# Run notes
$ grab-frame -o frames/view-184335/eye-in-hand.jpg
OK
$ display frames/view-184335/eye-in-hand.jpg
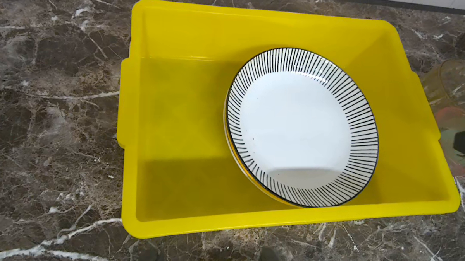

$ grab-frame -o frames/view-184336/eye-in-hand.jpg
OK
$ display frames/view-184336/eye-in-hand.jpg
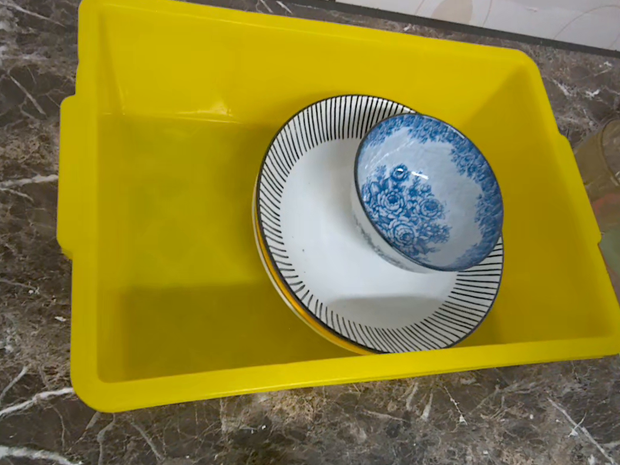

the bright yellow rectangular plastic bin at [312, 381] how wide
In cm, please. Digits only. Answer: 24.2
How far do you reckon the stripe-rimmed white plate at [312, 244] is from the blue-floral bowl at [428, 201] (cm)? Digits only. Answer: 10.8
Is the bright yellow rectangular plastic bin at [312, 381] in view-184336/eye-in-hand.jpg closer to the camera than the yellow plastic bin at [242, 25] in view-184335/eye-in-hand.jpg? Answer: Yes.
